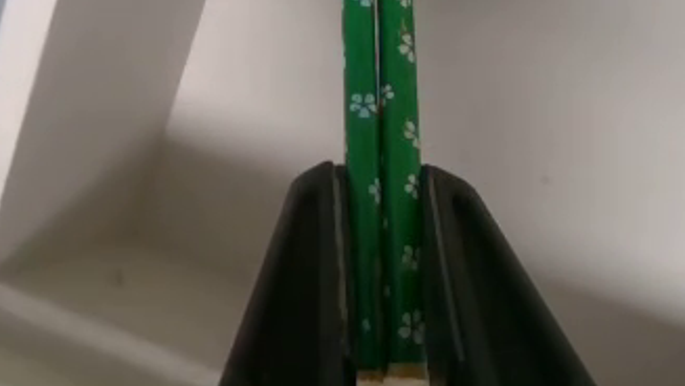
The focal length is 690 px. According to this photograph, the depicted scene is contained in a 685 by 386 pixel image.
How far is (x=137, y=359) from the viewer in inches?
9.87

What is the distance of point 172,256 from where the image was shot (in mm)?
370

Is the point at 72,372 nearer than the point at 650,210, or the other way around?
the point at 72,372

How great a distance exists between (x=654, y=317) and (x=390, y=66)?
29.0 cm

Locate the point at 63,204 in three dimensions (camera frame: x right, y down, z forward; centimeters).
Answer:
(-11.8, 0.5, 28.8)

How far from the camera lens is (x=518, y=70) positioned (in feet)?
1.178

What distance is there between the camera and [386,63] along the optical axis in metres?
0.135

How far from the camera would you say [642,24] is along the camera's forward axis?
356 millimetres

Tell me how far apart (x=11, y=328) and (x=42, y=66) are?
94 millimetres

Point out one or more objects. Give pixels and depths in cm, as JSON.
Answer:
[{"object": "chopsticks", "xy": [376, 80], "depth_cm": 13.4}, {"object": "drawer", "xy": [61, 80], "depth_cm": 25.2}]

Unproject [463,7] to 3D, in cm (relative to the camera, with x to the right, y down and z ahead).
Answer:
(6.3, -9.6, 35.8)

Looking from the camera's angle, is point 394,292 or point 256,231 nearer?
point 394,292

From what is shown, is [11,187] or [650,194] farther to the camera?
[650,194]

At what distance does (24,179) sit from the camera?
25.2cm

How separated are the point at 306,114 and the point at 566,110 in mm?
135

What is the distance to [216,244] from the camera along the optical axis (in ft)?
1.225

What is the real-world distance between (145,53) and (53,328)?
5.19 inches

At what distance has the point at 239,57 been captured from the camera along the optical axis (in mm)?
365
